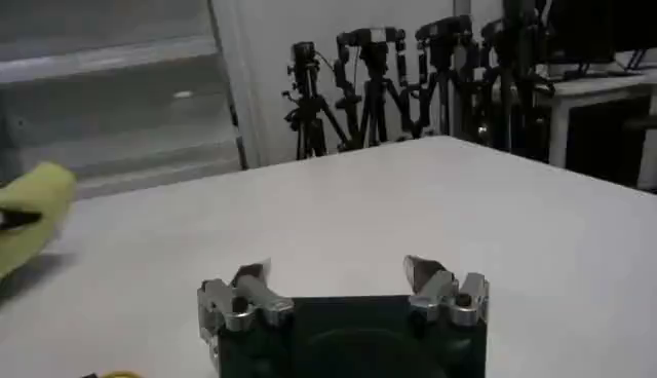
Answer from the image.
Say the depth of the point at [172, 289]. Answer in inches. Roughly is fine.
~12 in
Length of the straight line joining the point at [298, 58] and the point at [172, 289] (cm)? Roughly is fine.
~95 cm
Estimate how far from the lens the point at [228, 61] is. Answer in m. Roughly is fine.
~1.33 m
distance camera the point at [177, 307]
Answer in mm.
~275 mm
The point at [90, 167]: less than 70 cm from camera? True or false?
false
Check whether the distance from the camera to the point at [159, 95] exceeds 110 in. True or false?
false
